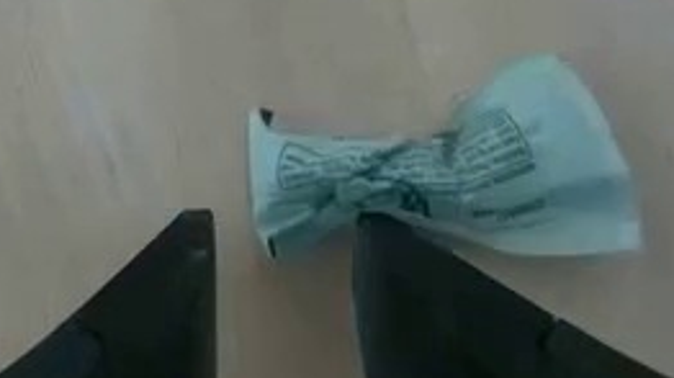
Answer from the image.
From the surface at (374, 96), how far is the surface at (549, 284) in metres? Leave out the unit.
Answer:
0.036
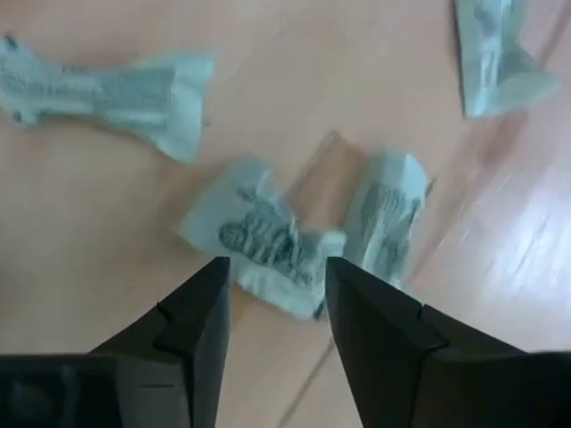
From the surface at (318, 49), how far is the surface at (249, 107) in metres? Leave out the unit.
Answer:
0.032
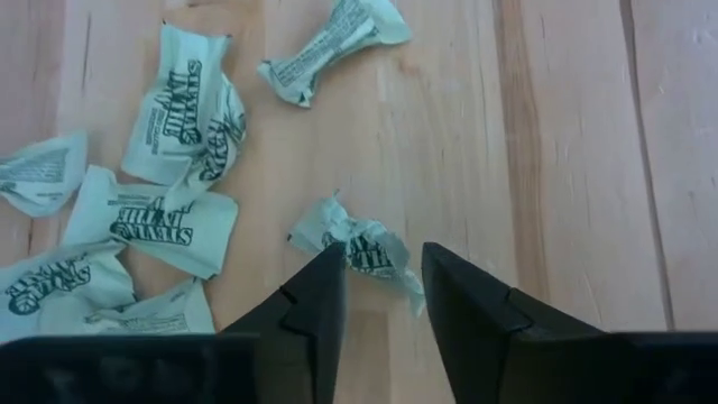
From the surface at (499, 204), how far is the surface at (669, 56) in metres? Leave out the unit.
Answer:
0.077
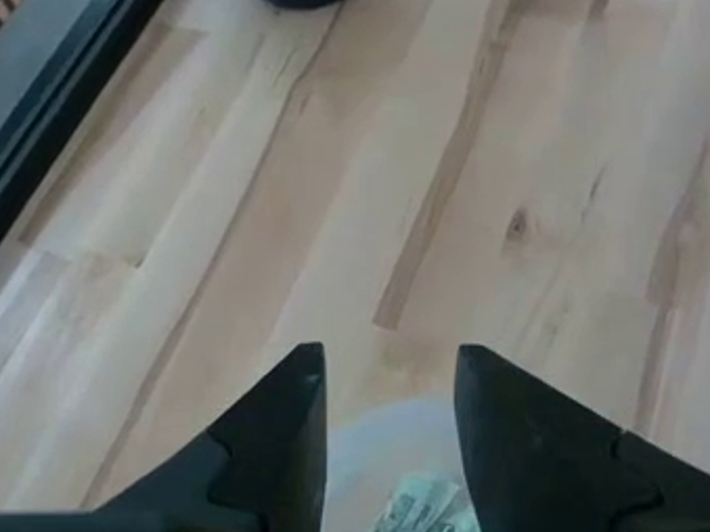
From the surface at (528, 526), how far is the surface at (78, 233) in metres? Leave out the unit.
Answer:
0.352
